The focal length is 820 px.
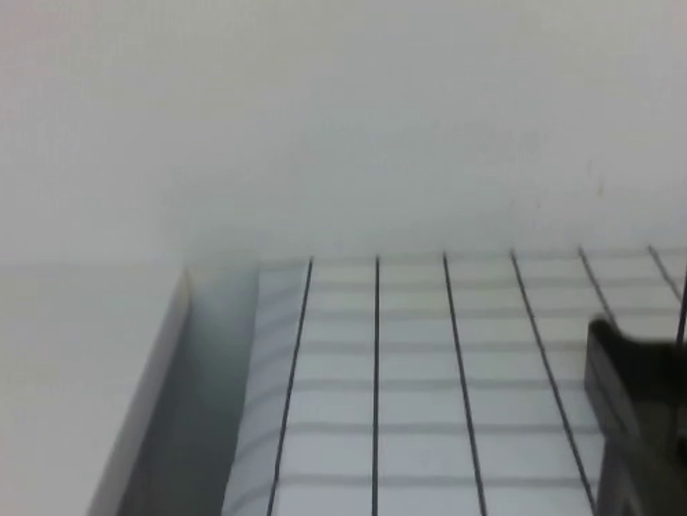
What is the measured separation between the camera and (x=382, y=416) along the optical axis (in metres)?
0.448

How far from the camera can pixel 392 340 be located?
0.522 meters

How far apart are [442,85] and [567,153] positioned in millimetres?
106

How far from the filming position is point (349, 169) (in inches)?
24.08

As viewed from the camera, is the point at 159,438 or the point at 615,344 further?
the point at 159,438

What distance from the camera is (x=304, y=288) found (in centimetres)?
59.6

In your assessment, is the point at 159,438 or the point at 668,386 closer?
the point at 668,386

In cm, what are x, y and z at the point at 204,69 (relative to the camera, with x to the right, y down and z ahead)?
(-9.6, -13.0, 57.7)

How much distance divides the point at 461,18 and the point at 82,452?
0.361 m

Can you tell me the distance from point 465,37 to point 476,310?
7.24 inches

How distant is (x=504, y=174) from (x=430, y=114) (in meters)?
0.073

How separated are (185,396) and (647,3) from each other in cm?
46.5

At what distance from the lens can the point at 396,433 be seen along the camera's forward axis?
1.428 ft

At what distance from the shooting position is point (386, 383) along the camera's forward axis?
47.7cm

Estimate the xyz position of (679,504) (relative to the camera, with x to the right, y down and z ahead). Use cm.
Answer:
(3.6, 2.6, 8.8)

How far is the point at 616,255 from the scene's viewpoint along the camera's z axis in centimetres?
62.3

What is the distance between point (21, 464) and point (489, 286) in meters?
0.324

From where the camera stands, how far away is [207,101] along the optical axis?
1.929 feet

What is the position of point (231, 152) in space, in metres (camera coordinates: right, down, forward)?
(-0.082, -0.077, 0.606)

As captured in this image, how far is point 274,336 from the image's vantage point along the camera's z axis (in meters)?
0.542

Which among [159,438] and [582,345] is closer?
[582,345]
